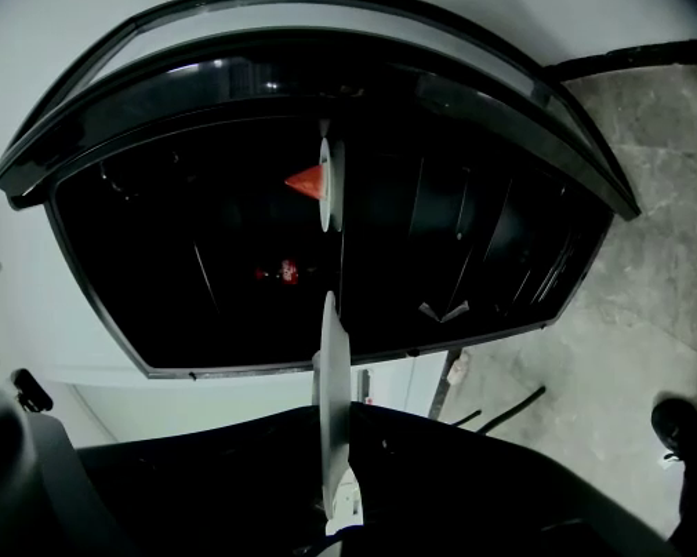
1. Range to the spot at (414,382)?
(A) 131.2 inches (B) 35.9 inches (C) 250.9 inches (D) 68.6 inches
(B) 35.9 inches
2. Looking at this photo, what's the depth of the spot at (505,434)?
(A) 50.8 inches (B) 23.5 inches (C) 10.9 inches
(B) 23.5 inches
3. Figure out the depth difference between the spot at (363,383) and the closer spot at (398,349)
(A) 30.7 inches (B) 14.3 inches
(A) 30.7 inches
